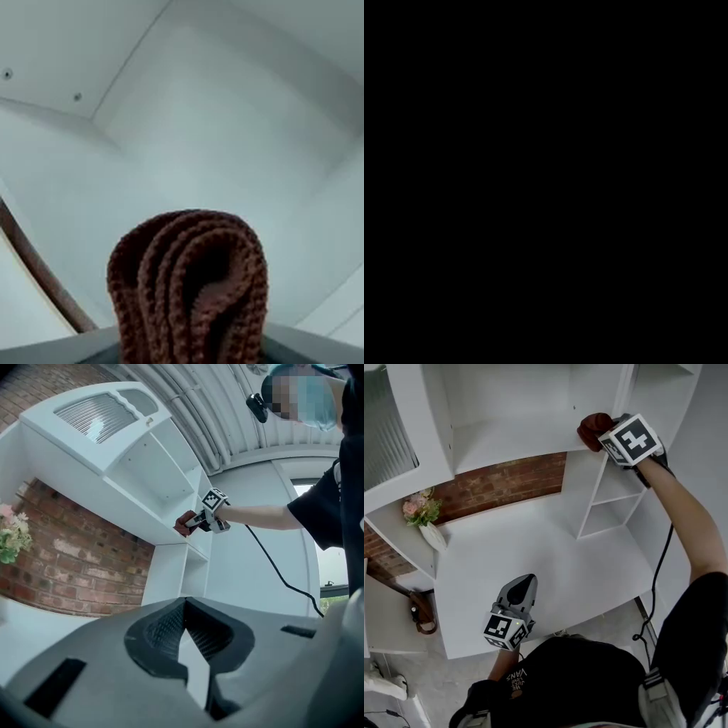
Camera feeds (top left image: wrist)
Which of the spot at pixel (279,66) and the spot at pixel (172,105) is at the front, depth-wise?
The spot at pixel (279,66) is nearer.
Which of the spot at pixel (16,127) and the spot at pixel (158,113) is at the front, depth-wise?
The spot at pixel (16,127) is nearer.
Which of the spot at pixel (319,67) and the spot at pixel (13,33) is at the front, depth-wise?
The spot at pixel (13,33) is nearer.
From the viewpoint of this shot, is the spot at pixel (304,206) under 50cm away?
yes
